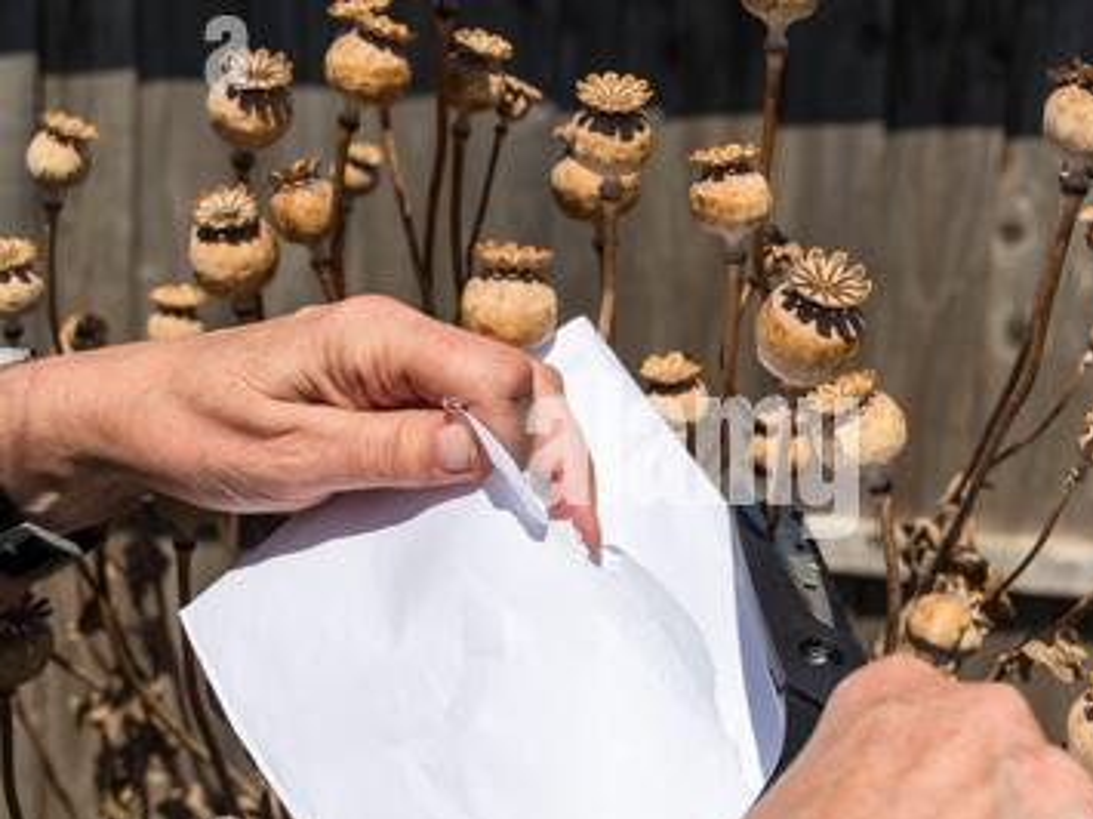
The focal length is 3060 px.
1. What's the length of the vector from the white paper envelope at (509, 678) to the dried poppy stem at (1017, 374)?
19.4cm
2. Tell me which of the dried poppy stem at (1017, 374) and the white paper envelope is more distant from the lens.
the dried poppy stem
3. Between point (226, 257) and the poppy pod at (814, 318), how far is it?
17.6cm
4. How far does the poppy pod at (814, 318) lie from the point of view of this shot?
74.4cm
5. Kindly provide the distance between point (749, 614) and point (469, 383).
8.9cm
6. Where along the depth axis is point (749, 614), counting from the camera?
75.5cm
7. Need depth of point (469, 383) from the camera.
75.1cm
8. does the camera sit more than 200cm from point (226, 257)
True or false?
false
